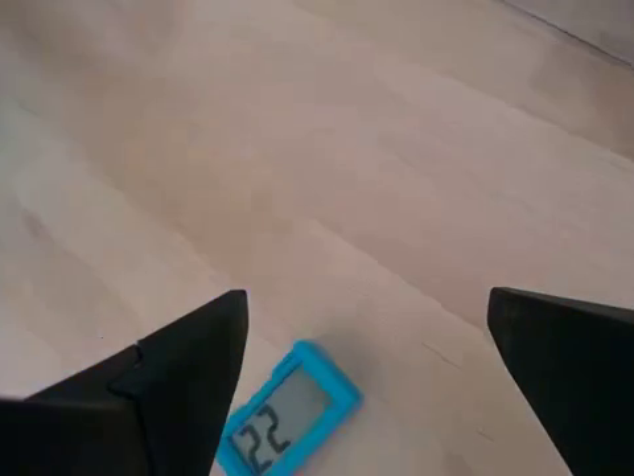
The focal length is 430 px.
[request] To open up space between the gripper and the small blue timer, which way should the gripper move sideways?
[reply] Right.
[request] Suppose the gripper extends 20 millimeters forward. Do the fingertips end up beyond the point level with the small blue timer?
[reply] No.
